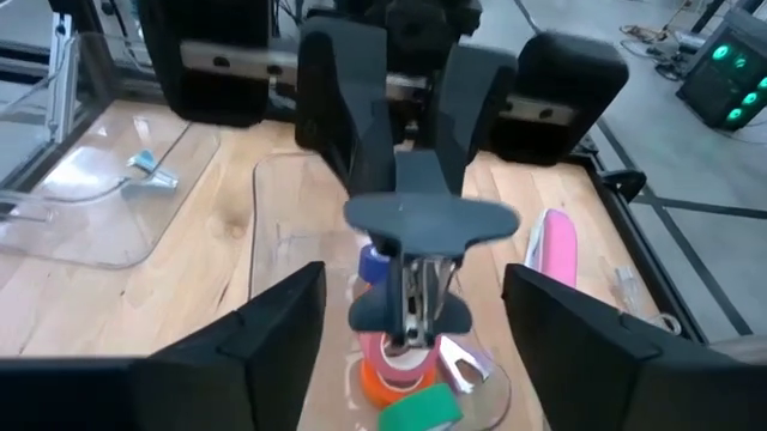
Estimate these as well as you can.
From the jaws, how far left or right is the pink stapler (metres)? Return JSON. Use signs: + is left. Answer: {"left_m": -0.165}
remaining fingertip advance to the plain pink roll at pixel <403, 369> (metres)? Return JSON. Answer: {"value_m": 0.142}
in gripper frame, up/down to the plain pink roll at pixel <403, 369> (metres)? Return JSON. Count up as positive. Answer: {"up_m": -0.161}
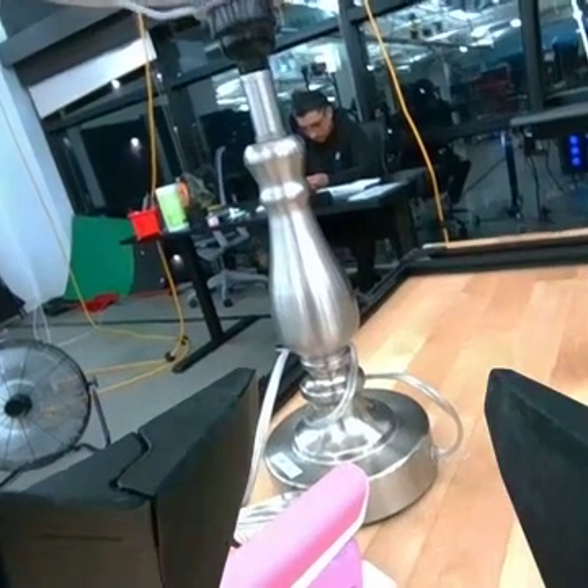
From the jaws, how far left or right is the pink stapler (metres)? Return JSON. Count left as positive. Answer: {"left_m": 0.020}
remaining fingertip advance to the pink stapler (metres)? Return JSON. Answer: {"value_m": 0.092}
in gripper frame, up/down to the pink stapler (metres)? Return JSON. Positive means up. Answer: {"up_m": -0.138}
